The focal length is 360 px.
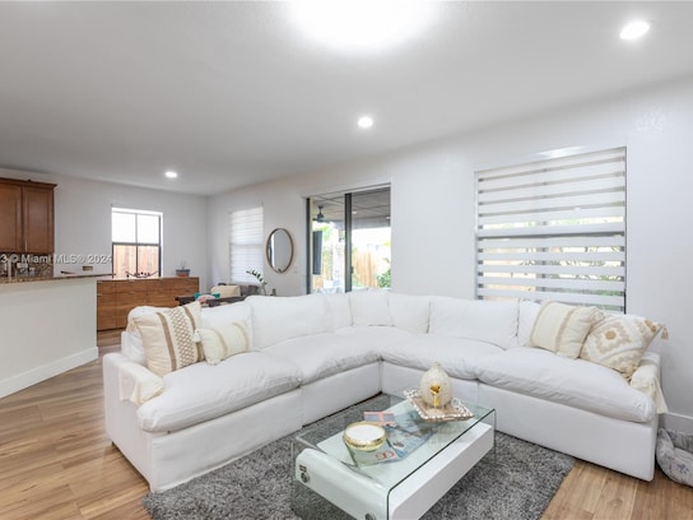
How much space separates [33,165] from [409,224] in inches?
207

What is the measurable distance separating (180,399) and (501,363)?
2082mm

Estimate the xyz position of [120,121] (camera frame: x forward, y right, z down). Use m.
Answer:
(3.47, -2.15, -1.32)

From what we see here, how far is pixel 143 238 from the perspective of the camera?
6.95 meters

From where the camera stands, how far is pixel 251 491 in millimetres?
1930

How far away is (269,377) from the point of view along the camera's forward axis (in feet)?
7.78

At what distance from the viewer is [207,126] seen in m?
3.63

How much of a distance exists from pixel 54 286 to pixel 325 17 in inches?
154

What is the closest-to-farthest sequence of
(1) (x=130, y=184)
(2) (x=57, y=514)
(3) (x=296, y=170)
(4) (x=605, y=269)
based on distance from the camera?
(2) (x=57, y=514) < (4) (x=605, y=269) < (3) (x=296, y=170) < (1) (x=130, y=184)

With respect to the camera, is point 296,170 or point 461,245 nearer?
point 461,245

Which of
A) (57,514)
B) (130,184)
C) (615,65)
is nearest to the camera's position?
(57,514)

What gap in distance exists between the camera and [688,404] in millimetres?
2542

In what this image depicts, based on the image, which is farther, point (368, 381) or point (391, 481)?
point (368, 381)

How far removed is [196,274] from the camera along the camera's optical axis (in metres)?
7.54

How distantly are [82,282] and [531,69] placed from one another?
197 inches

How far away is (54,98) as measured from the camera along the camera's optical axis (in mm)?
2982

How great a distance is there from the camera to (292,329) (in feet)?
10.9

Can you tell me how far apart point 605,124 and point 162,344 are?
376 centimetres

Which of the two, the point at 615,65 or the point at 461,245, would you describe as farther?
the point at 461,245

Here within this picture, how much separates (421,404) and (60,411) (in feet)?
9.58

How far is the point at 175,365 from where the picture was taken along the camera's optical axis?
2362mm

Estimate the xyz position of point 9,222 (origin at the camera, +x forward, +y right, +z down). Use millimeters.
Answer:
(5106, -4669, -522)

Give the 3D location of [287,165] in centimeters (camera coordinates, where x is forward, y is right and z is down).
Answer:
(512, -84, -135)
